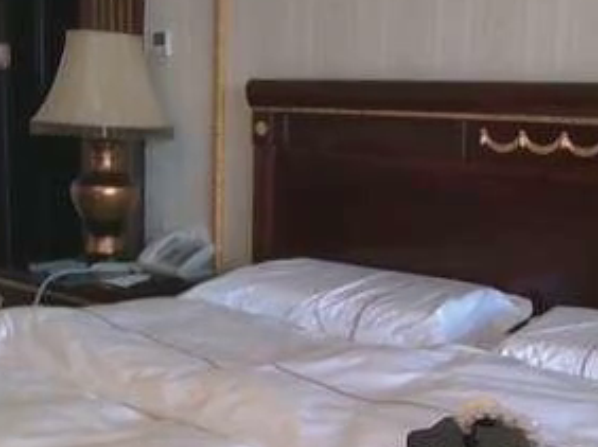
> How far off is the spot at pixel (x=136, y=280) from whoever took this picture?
2.5 meters
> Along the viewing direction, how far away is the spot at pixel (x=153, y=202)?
3.0 meters
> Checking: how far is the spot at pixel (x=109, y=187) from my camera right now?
2.8 meters
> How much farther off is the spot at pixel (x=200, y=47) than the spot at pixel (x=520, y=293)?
0.7 meters
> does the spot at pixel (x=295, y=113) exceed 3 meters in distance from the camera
no
